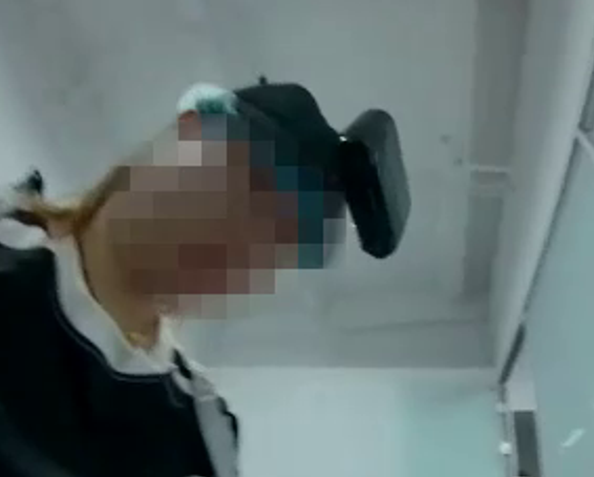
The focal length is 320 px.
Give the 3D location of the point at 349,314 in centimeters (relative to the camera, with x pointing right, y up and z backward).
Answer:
(47.4, -70.8, -306.3)

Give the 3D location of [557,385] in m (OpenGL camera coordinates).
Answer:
(0.996, -0.539, -0.871)

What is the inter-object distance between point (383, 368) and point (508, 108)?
7.155 ft

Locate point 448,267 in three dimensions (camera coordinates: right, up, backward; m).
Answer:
(1.280, -0.205, -2.614)

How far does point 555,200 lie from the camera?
109.6 centimetres

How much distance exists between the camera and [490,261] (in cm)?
250.5

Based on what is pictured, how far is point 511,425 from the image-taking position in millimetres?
1641

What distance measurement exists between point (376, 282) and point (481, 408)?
1.539m

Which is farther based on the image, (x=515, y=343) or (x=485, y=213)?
(x=485, y=213)

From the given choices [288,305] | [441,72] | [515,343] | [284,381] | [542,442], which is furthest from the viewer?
[288,305]

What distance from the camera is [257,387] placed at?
2800mm

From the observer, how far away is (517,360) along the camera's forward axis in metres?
1.721

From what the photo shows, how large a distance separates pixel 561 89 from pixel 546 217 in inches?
22.78

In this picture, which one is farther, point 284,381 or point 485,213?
point 284,381

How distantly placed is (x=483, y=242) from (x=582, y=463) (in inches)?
83.37

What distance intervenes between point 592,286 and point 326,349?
2.406 meters

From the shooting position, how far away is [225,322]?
356.3cm

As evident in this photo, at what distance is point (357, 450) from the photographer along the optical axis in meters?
2.016

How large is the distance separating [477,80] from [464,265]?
151.9 cm

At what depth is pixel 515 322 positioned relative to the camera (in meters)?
1.602

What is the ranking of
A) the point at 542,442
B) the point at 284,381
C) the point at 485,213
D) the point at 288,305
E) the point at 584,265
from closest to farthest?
1. the point at 584,265
2. the point at 542,442
3. the point at 485,213
4. the point at 284,381
5. the point at 288,305

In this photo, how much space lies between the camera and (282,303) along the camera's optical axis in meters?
3.465

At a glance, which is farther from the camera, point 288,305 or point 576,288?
point 288,305
